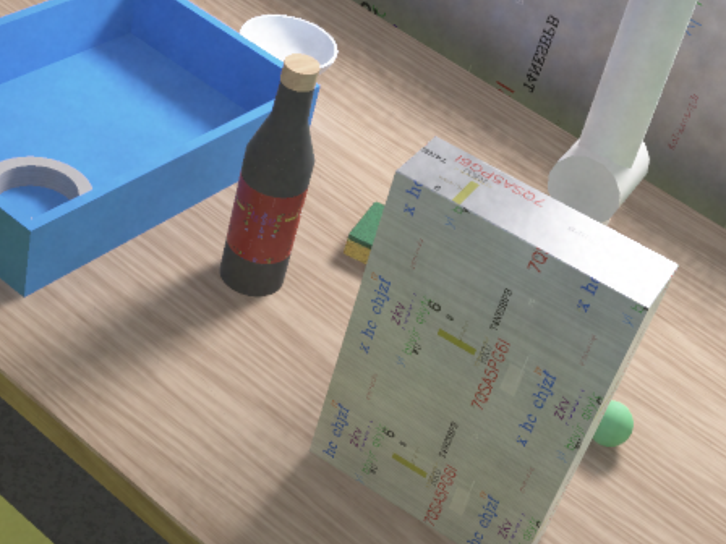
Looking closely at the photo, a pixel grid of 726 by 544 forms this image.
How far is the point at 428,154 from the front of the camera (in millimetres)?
939

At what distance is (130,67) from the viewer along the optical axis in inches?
56.83

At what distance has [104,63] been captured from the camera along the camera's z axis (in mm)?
1437

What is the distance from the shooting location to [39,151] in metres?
1.302

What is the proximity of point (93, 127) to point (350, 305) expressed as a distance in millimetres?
329

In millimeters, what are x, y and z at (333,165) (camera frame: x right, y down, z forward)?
(-31, -109, 1399)

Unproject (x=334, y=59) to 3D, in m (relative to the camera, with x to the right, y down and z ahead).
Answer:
(-0.031, -0.234, 1.491)

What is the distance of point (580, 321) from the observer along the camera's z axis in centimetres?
89.8

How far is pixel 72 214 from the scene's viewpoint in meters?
1.141

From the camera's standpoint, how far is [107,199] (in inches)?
46.15

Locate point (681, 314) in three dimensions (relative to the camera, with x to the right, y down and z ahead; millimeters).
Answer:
(313, 42, 1346)

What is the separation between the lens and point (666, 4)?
1149 mm

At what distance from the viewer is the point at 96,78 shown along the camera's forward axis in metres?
1.414
